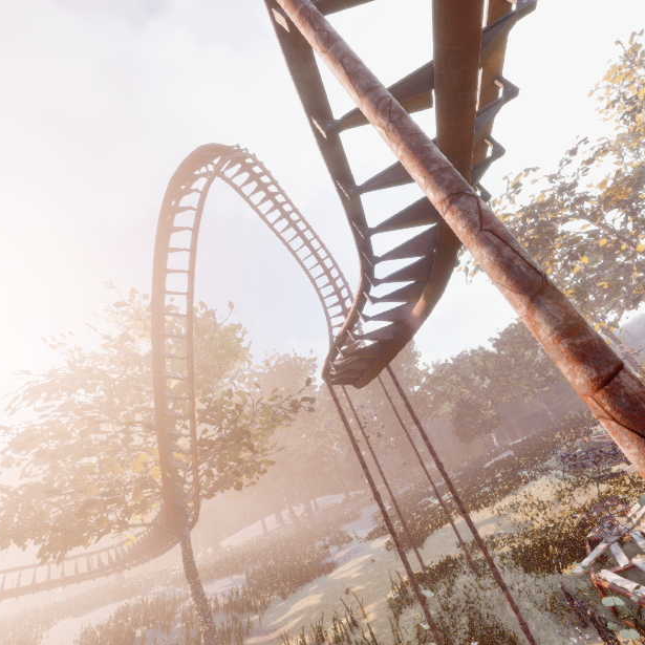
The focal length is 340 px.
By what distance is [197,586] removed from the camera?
1756cm

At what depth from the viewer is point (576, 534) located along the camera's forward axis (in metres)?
14.7

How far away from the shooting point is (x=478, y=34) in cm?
247

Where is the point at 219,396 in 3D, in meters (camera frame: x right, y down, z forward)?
(-7.15, 5.17, 23.48)

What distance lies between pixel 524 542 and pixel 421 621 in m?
6.34

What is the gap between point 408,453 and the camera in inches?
2793

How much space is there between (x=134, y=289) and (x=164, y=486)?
1389 cm

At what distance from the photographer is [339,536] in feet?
128

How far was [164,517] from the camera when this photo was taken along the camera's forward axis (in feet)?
68.3

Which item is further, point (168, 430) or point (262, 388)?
point (262, 388)

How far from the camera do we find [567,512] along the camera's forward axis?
19.1 m

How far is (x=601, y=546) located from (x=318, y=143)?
1642cm

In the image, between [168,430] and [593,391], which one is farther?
[168,430]

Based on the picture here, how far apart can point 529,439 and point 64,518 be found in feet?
175

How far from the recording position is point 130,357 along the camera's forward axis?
19.6 m

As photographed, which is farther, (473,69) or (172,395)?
(172,395)

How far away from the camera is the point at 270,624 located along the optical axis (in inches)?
803

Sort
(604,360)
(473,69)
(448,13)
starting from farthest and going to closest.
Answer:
(473,69)
(448,13)
(604,360)

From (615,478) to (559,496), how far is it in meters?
3.67

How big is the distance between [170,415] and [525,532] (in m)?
18.4

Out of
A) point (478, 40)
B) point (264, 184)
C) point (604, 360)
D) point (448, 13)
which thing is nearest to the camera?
point (604, 360)

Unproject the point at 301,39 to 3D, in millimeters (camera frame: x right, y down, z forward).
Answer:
(-183, -2467, 2896)

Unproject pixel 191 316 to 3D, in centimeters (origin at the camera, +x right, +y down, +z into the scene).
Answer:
(-548, -27, 1408)
